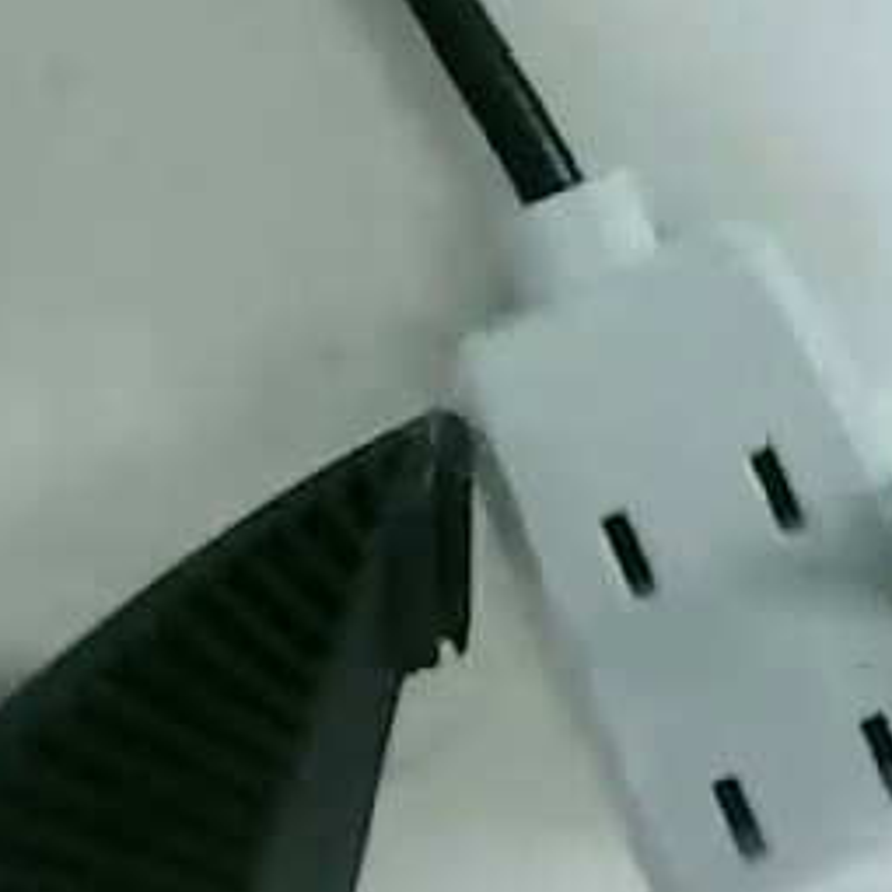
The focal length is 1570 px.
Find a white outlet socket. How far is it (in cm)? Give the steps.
Pixel: (725, 631)
Edges: (584, 183), (848, 858)
Apparent size = sqrt((848 - 584)^2 + (858 - 183)^2) = 725 px
Physical size ≈ 5.7 cm
Depth = focal length * physical size / apparent size = 1570 * 5.7 / 725 = 12.3 cm
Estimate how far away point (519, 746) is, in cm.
13.7
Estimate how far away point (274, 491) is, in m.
0.131
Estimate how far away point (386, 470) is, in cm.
12.3
